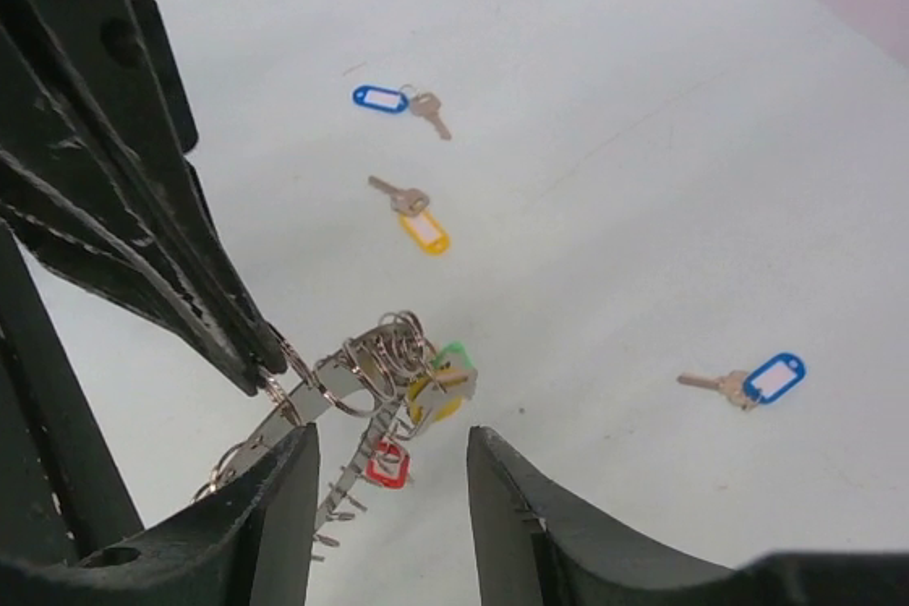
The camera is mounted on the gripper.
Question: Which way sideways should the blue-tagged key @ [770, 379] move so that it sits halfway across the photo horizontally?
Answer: left

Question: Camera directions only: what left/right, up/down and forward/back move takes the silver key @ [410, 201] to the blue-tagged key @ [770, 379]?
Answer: right: 239 mm / down: 136 mm / back: 69 mm

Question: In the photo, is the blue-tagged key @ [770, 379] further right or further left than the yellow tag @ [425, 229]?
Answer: right

